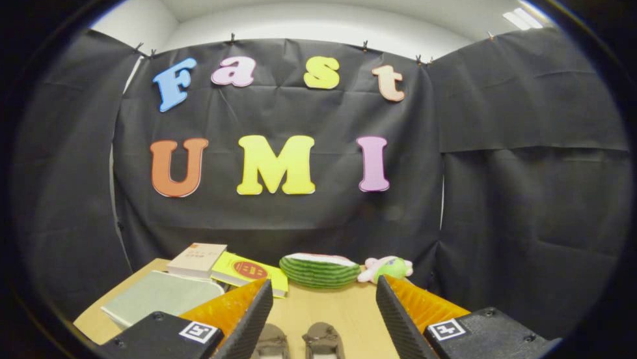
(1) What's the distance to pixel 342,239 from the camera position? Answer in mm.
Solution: 1039 mm
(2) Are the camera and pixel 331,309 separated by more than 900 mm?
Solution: no
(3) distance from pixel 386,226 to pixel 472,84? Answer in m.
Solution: 1.015 m
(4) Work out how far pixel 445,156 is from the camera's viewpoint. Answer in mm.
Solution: 1046 mm
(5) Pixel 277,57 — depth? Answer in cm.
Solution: 102.8 cm
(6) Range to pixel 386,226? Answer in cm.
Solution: 104.7 cm
